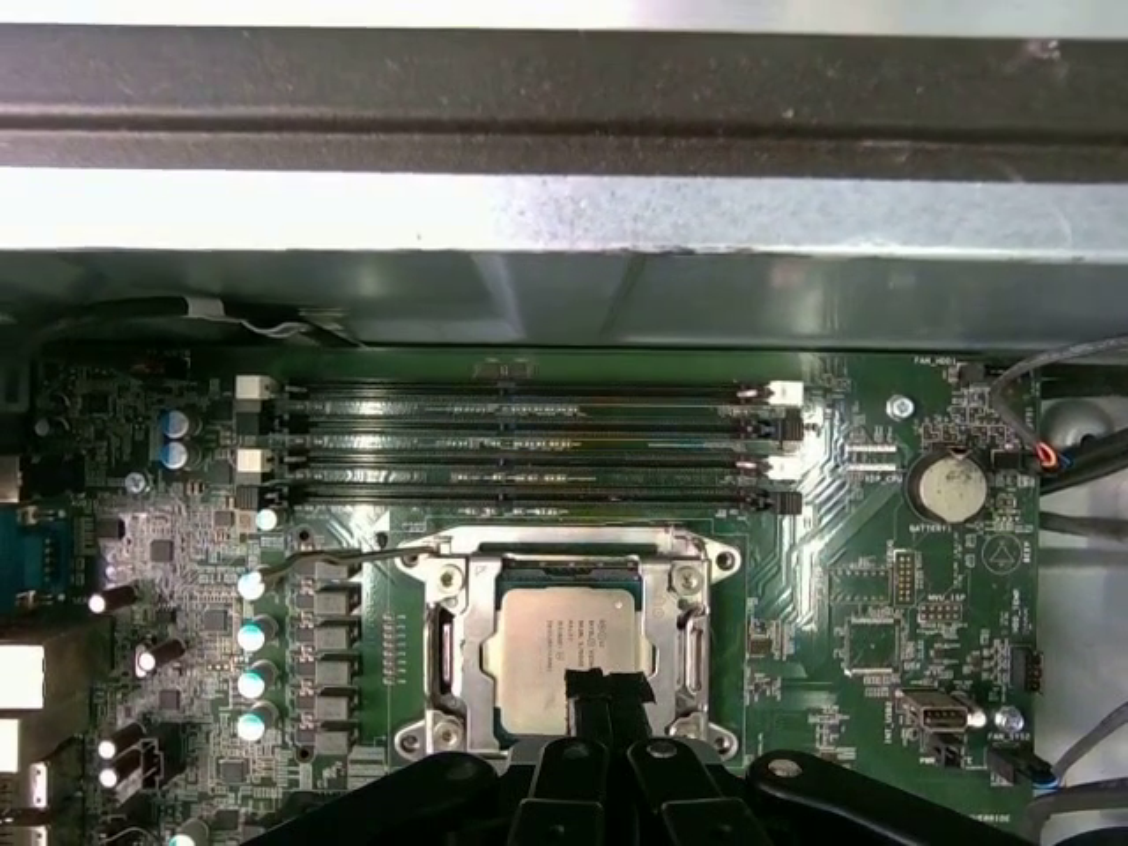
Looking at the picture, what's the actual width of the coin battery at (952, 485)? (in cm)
Roughly 2.3 centimetres.
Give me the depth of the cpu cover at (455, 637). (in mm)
Roughly 202 millimetres.
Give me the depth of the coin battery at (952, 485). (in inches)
Roughly 8.0 inches.
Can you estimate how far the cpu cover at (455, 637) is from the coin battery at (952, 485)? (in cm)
Roughly 15.2 centimetres.
